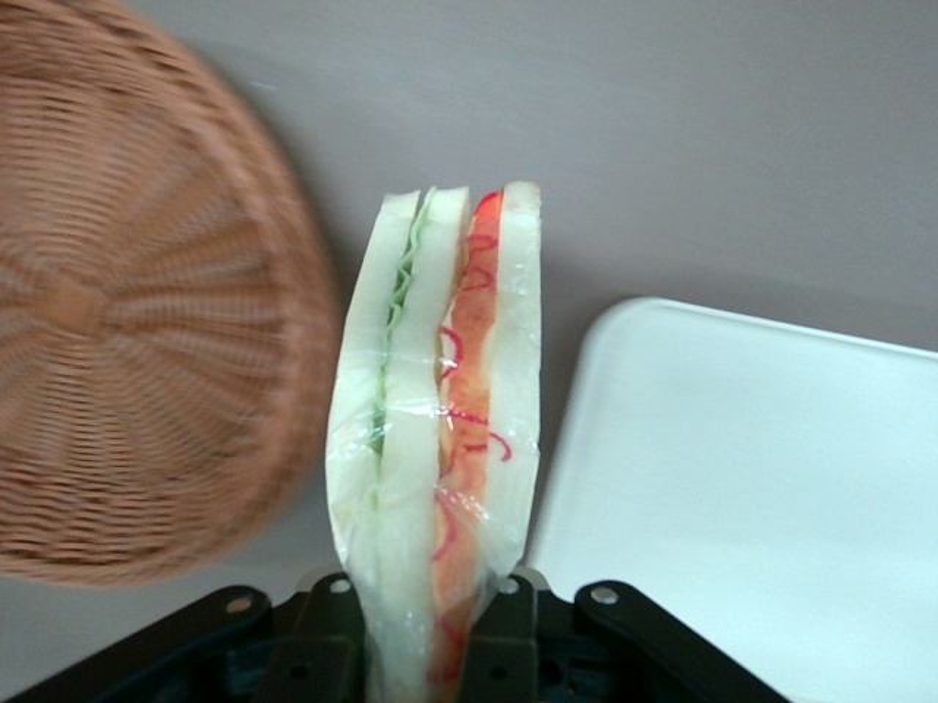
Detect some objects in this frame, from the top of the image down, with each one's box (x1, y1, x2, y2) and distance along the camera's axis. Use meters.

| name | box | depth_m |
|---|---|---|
| brown wicker basket | [0, 0, 340, 586] | 0.298 |
| white tray | [528, 299, 938, 703] | 0.329 |

